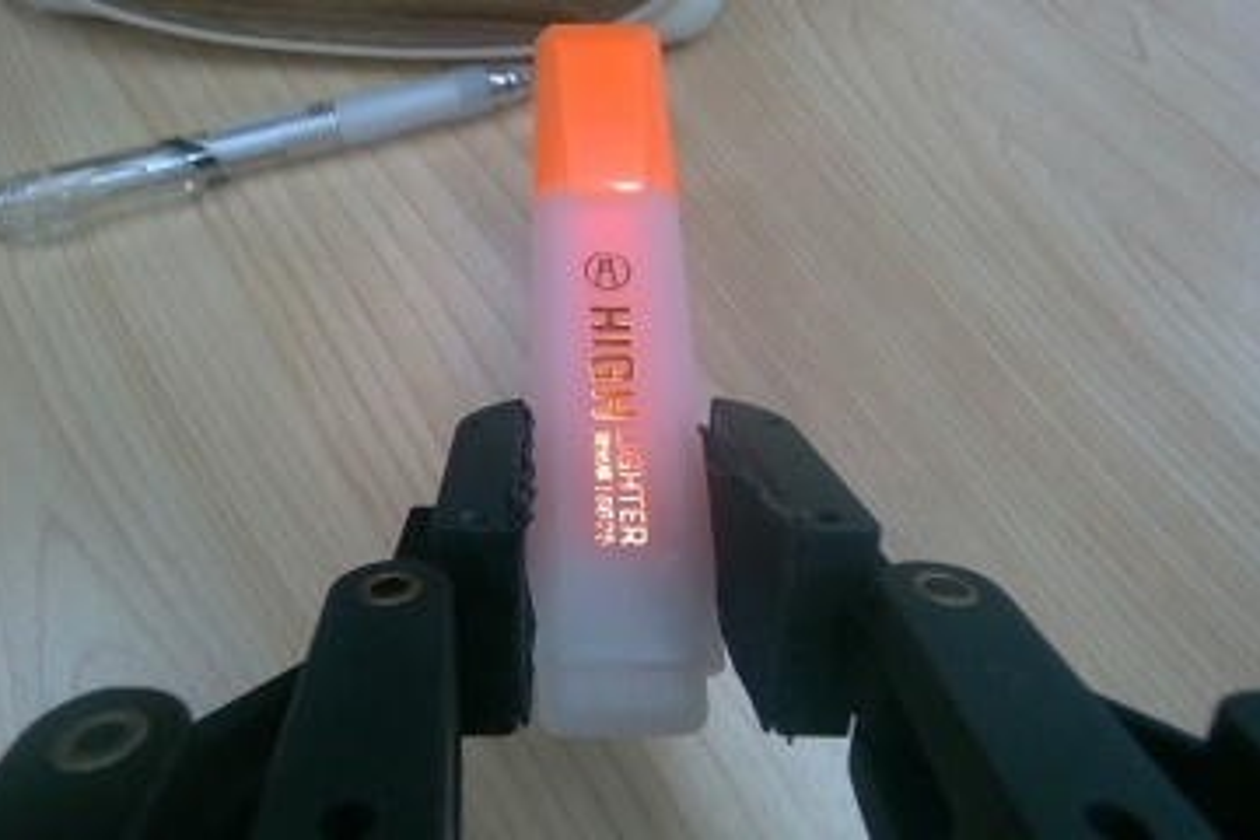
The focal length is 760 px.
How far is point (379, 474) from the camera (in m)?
0.155
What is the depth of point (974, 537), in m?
0.147
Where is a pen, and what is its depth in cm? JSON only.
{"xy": [29, 208], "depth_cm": 18.0}
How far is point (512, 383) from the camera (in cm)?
16.3
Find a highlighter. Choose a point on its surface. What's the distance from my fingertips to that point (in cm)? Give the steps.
Where the fingertips would meet: at (611, 463), depth ≈ 11.2 cm
Highlighter: at (628, 659), depth ≈ 8.0 cm
Ahead = object depth − fingertip depth = 8.0 − 11.2 = -3.2 cm
Right of the fingertips ≈ -0.1 cm
Down from the fingertips ≈ 1.9 cm
Distance = √(ahead² + right² + down²) = √((-3.2)² + (-0.1)² + 1.9²) = 3.7 cm
